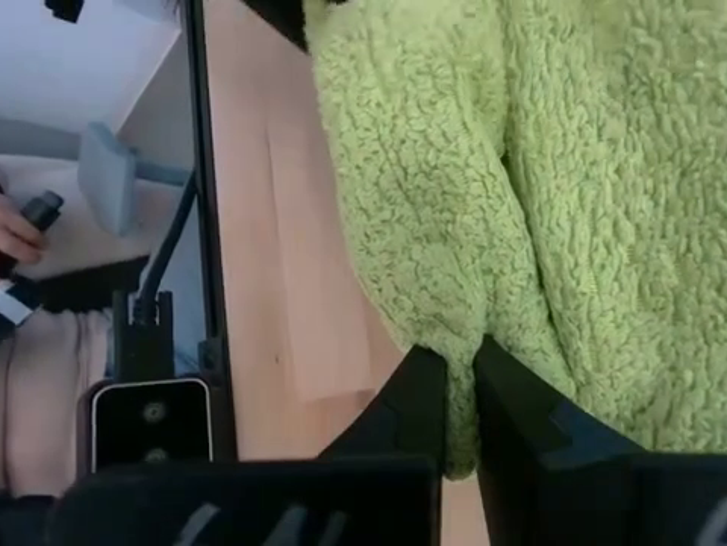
1. Relative to the camera, is point <494, 175> nearer than point <582, 428>?
No.
2. Distance of point <577, 285> from camera < 21 cm?
Yes.
3. Point <505, 272> or point <308, 222>, farther from camera?
Point <308, 222>.
4. Looking at this photo, what's the depth of point <455, 79> (cm)?
11.4 cm.
5. Camera-to-point <605, 405> range (cm)?
9.8 cm.
